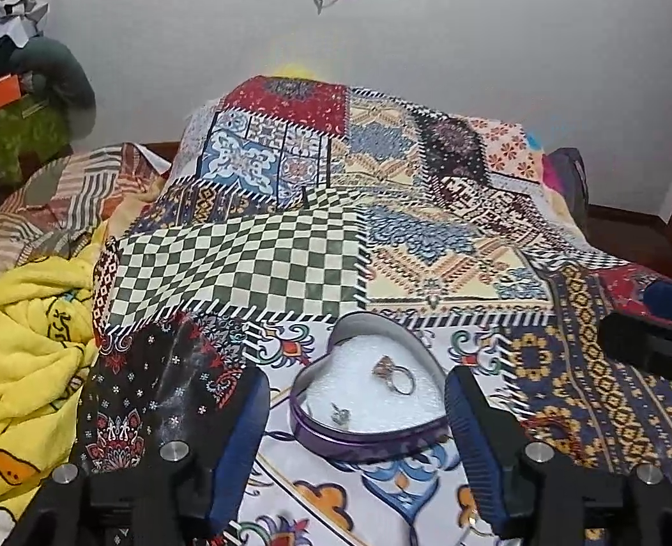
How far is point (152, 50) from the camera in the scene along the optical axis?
4.014 feet

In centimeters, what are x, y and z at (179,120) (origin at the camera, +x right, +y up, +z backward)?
(-64.4, 61.7, -142.7)

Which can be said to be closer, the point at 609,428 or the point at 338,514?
the point at 338,514

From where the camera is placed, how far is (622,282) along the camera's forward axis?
0.346 meters

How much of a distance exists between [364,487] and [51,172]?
3.641ft

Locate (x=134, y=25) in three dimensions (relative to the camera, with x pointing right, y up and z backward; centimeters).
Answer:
(-79.0, 94.6, -114.4)

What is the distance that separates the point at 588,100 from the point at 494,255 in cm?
156.0

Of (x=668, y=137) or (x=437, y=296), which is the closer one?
(x=437, y=296)

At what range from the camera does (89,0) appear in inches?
40.65

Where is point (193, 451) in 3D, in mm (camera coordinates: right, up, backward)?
(-31, -38, -75)

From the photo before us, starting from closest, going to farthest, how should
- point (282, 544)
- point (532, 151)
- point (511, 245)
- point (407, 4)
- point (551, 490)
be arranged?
1. point (551, 490)
2. point (282, 544)
3. point (511, 245)
4. point (532, 151)
5. point (407, 4)

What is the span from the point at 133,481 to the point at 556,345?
32.9 centimetres

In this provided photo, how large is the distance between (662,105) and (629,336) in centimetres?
211.4

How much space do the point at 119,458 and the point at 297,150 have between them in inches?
21.39

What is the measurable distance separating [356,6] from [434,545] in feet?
4.893

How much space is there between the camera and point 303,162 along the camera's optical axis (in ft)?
2.106

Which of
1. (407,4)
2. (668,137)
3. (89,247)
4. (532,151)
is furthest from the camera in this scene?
(668,137)

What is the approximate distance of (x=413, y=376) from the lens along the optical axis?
0.807 feet

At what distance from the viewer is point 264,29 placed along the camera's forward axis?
122.1 cm

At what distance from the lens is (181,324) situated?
0.281 m

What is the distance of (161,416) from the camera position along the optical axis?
9.48 inches

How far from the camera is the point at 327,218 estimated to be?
384mm

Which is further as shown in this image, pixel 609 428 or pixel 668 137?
pixel 668 137
